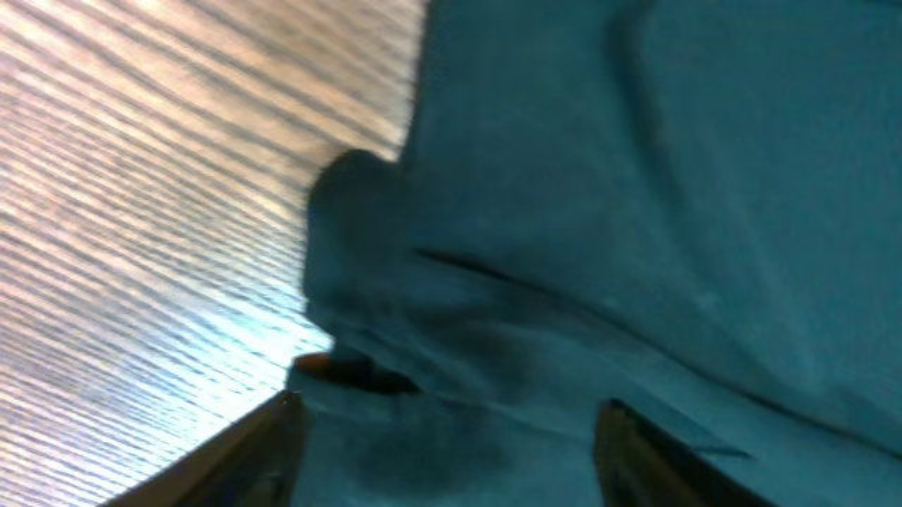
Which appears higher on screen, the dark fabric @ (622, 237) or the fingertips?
The dark fabric @ (622, 237)
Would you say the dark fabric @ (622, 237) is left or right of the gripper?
Right
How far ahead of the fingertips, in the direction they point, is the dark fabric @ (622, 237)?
55 mm
